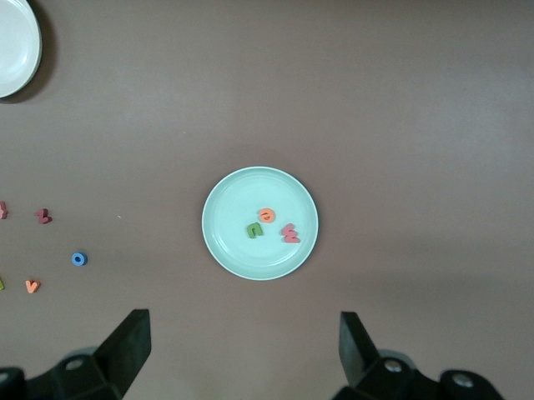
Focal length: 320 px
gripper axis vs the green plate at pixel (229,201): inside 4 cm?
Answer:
No.
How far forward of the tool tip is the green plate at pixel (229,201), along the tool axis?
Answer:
0.406 m.
